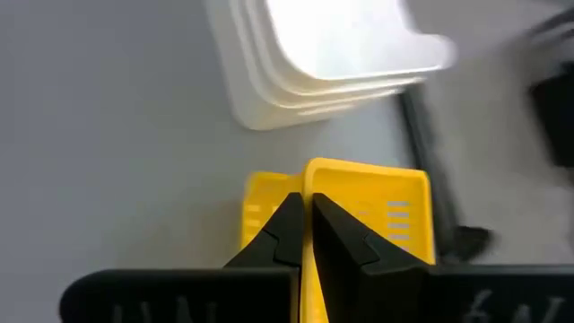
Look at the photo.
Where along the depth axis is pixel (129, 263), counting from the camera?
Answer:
Approximately 21.4 cm.
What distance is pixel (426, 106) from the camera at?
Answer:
Approximately 37.5 cm.
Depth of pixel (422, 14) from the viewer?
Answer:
Approximately 45.2 cm.
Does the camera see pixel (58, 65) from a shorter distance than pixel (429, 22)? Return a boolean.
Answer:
True
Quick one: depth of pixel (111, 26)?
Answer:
Approximately 24.1 cm.
